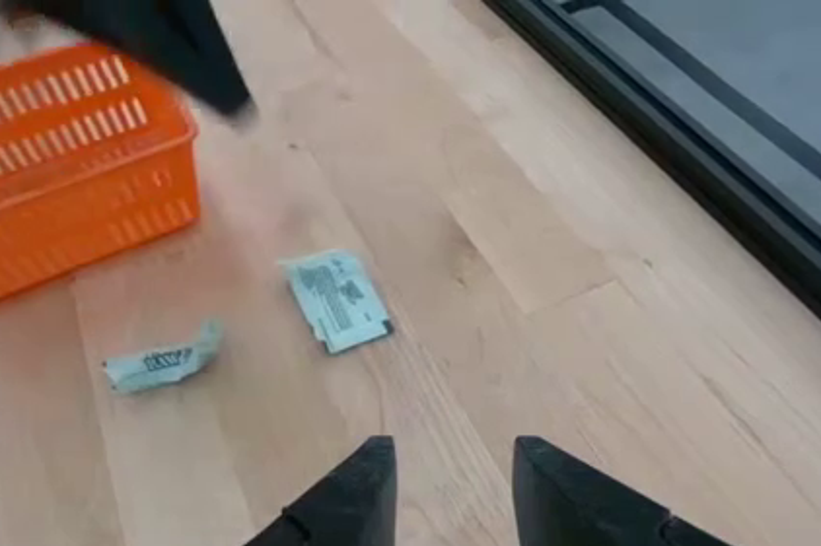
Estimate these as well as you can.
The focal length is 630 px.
(1) Please find the distance between the orange bin located at (18, 171) and the gripper's fingertips. I need it in cm.
Solution: 34.7 centimeters
(2) Please find the distance between the paper located at (333, 290) and the gripper's fingertips. I need it in cm.
Solution: 19.6 centimeters
